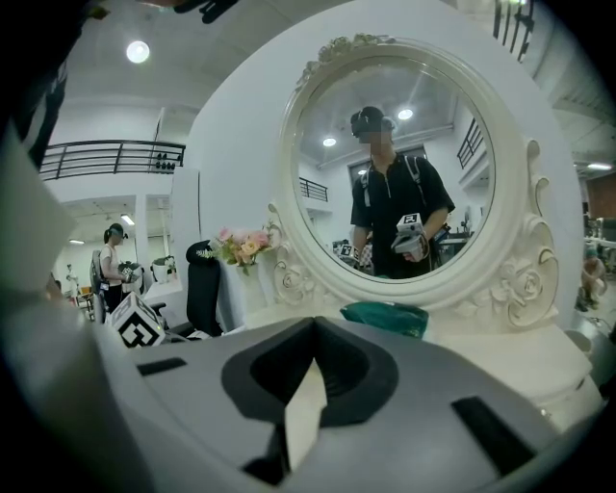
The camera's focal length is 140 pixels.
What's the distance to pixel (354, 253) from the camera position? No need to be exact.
It's about 32 centimetres away.

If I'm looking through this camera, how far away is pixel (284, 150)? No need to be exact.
It's 38 centimetres away.

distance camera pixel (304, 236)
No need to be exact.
The depth is 36 centimetres.

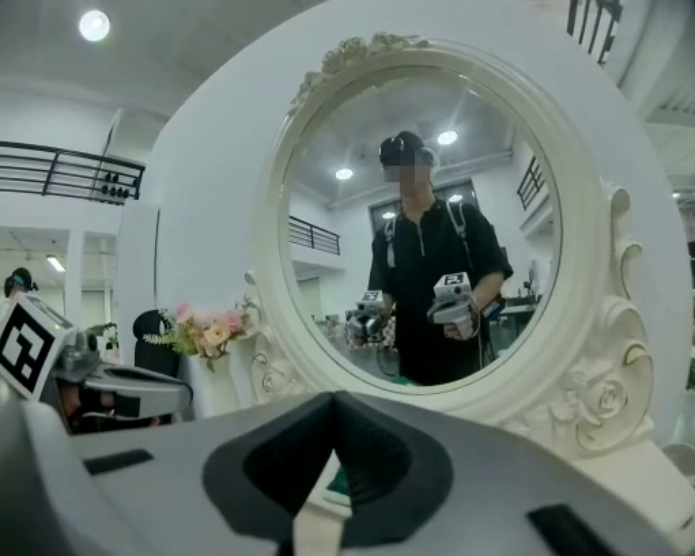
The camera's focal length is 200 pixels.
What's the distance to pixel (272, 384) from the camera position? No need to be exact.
It's about 34 centimetres away.

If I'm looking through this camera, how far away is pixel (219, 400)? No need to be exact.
It's 37 centimetres away.

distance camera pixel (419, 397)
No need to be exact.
The depth is 25 centimetres.

